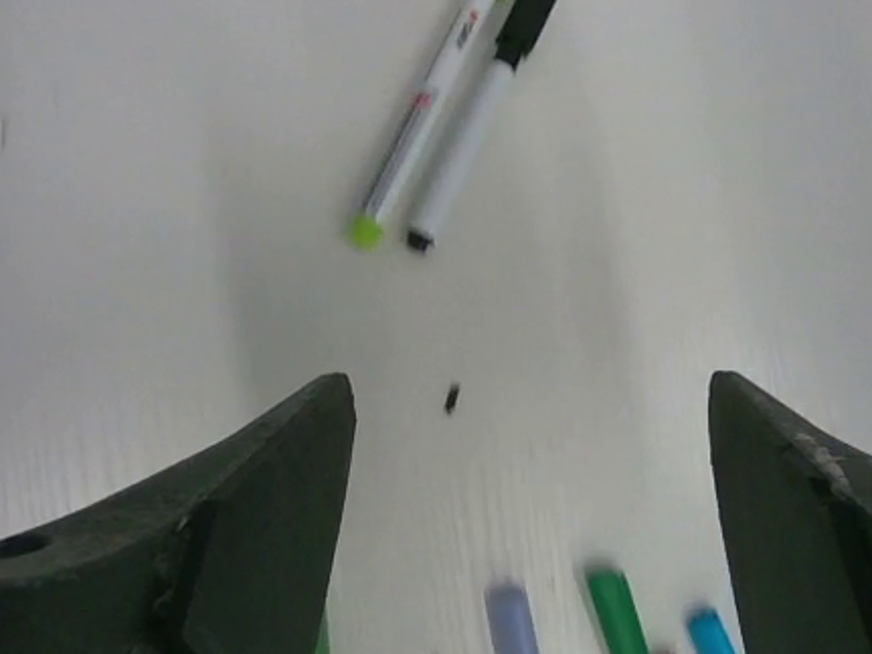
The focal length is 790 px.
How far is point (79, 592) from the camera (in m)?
0.060
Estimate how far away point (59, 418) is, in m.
0.219
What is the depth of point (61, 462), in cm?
21.8
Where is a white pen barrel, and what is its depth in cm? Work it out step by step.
Location: (444, 187)
Opposite edges: (413, 248), (505, 65)
Apparent size = √((505 - 413)² + (248 - 65)²) = 205 px
Physical size ≈ 7.0 cm
Depth = focal length · physical size / apparent size = 790 · 7.0 / 205 = 27.0 cm
